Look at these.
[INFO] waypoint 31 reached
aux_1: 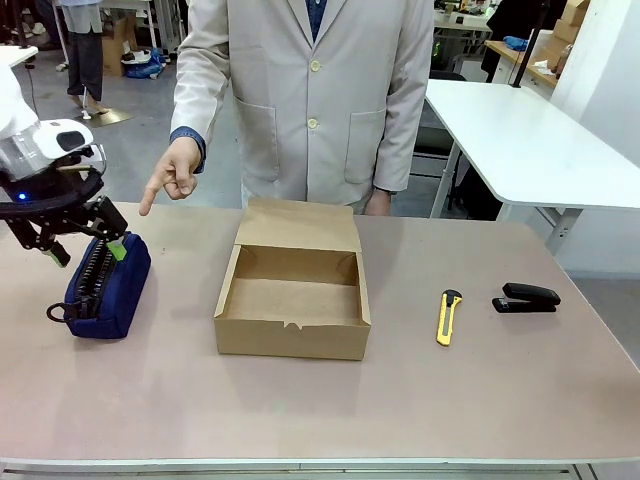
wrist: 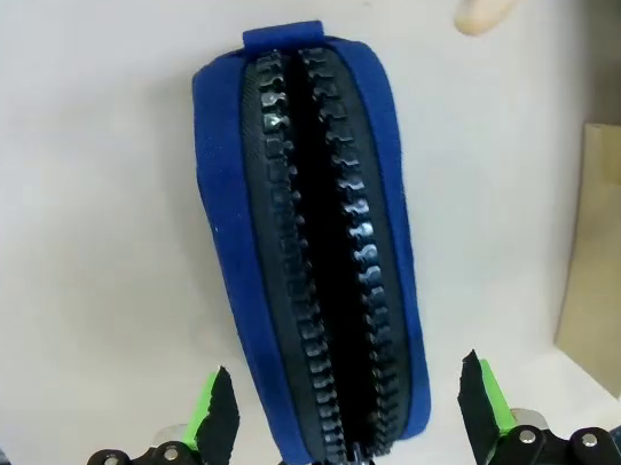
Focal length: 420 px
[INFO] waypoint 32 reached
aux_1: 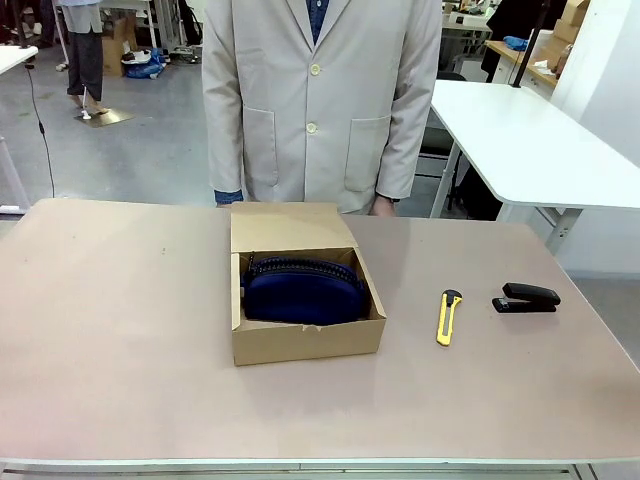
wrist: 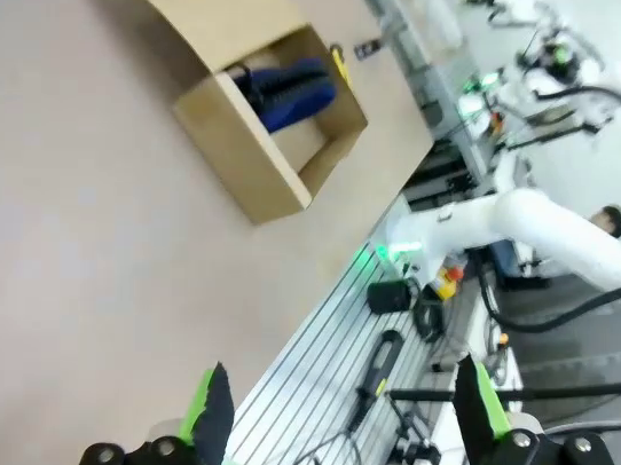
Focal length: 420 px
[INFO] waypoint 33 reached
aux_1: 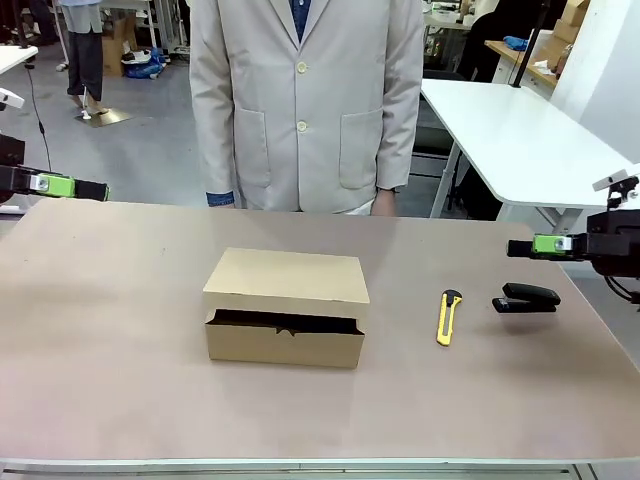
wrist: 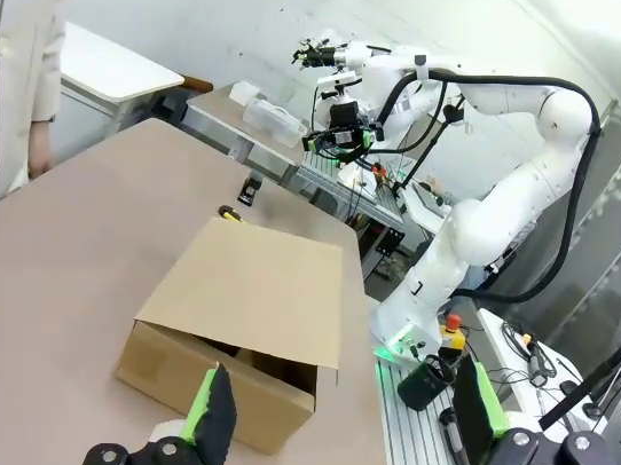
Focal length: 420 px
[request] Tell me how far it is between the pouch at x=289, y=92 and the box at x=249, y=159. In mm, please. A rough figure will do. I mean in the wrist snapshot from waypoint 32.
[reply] 97 mm
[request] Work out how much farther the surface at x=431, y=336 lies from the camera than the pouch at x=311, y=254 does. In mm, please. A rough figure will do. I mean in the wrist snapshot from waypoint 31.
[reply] 136 mm
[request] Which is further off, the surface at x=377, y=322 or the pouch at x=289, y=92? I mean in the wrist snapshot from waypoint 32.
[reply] the surface at x=377, y=322
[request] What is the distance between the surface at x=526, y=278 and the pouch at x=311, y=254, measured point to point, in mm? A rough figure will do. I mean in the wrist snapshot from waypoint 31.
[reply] 210 mm
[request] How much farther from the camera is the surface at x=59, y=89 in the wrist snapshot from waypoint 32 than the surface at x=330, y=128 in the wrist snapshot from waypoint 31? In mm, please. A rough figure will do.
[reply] 224 mm
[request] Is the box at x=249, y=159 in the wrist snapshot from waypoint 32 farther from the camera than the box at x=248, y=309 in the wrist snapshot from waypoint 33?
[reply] yes
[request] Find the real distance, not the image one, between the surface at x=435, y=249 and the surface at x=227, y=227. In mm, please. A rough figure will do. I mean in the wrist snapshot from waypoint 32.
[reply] 625 mm
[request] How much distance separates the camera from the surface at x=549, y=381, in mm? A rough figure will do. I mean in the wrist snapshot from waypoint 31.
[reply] 314 mm
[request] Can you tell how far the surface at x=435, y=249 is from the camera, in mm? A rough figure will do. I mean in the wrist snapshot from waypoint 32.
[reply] 968 mm
